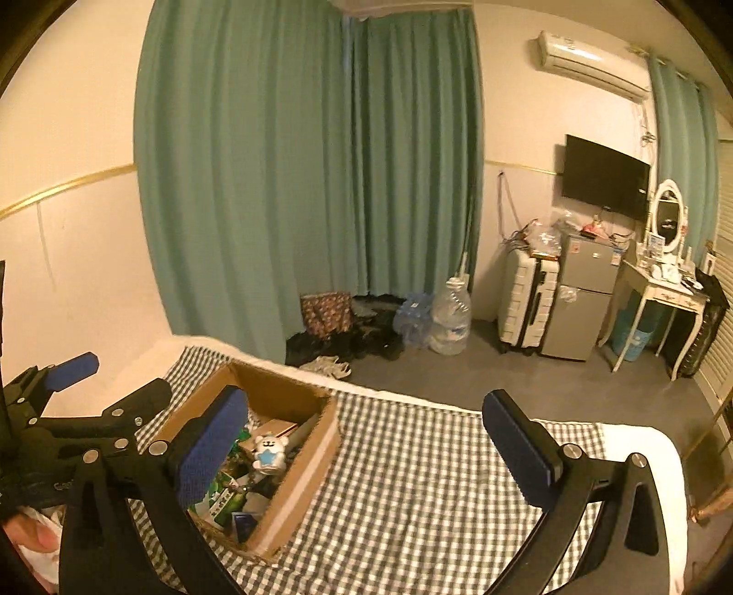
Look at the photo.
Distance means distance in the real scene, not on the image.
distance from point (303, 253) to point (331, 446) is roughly 134.4 centimetres
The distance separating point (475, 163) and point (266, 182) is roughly 128.4 centimetres.
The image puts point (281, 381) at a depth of 43.4 centimetres.
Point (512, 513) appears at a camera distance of 31.5 centimetres.
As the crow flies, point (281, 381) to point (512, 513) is 44.2 centimetres.
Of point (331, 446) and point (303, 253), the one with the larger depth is point (303, 253).
